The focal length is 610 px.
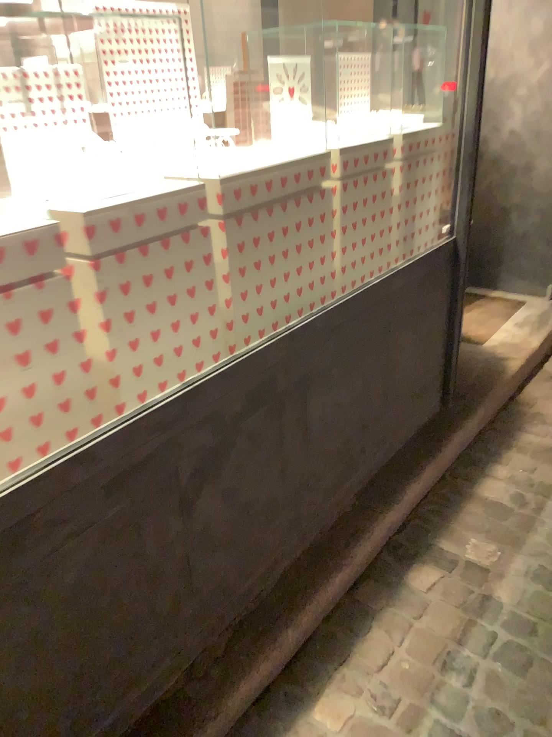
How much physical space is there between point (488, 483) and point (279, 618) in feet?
3.30

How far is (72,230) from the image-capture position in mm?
1178

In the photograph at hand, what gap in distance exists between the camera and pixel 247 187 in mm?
1576

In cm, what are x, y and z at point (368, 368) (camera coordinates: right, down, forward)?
(29, 2, 188)

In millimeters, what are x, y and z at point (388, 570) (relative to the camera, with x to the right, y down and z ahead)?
(338, 624, 1821)

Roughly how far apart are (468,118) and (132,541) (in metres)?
1.69

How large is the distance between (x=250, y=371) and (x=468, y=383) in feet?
4.97

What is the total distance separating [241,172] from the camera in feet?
5.10

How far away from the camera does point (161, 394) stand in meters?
1.23

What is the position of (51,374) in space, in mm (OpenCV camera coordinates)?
(-439, 27, 1203)

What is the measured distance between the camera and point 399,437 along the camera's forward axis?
2.24 meters

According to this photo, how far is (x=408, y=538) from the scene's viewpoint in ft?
6.38

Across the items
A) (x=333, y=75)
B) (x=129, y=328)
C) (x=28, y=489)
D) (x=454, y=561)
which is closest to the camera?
(x=28, y=489)

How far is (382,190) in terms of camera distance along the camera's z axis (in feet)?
7.05

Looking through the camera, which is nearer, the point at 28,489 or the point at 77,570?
the point at 28,489

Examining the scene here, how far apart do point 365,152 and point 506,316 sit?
1.66 meters

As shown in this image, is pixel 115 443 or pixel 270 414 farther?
pixel 270 414

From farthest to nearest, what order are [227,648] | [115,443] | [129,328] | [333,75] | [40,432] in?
[333,75] > [227,648] > [129,328] > [40,432] > [115,443]

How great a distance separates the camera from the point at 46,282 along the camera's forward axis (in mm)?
1146

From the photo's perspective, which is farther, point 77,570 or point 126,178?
point 126,178

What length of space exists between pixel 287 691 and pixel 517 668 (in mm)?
577

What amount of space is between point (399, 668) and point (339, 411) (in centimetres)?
68

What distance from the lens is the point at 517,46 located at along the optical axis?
320cm
